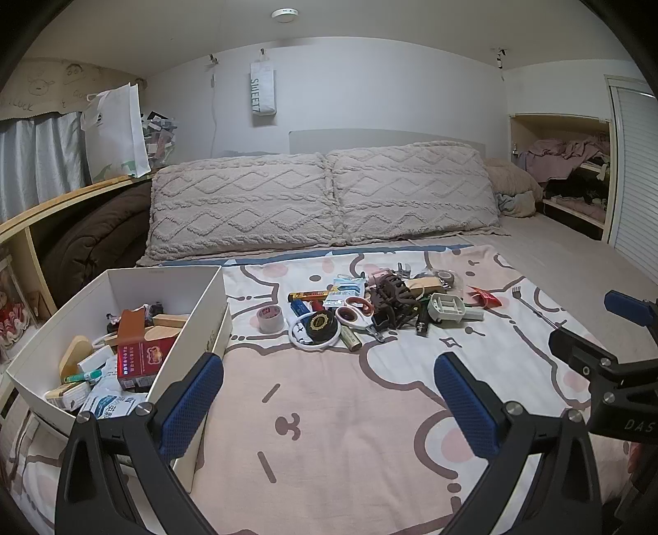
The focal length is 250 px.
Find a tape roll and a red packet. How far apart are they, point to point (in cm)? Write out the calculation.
Tape roll: at (270, 319), depth ≈ 39.7 cm
Red packet: at (487, 297), depth ≈ 40.5 cm
Offset across the image ≈ 39.3 cm
Depth offset = 40.5 - 39.7 = 0.8 cm
Straight-line distance = √(offset across the image² + depth offset²) = √(39.3² + 0.8²) = 39.3 cm
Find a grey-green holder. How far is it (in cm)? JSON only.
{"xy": [447, 310], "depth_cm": 37.8}
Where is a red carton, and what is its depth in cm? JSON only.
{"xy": [140, 362], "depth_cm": 21.8}
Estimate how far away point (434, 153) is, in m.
0.834
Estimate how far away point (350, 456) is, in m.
0.207
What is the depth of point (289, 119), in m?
1.074
